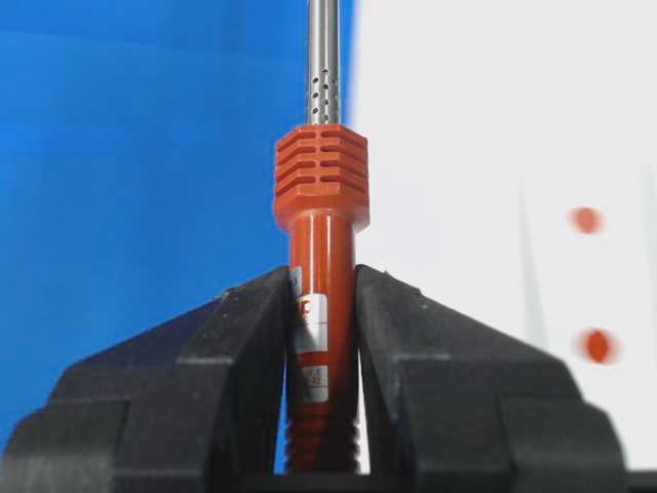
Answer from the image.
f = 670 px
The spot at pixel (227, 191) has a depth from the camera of 13.6 inches.
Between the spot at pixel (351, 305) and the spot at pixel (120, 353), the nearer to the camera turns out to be the spot at pixel (120, 353).
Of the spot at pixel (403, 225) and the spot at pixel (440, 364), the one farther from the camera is the spot at pixel (403, 225).
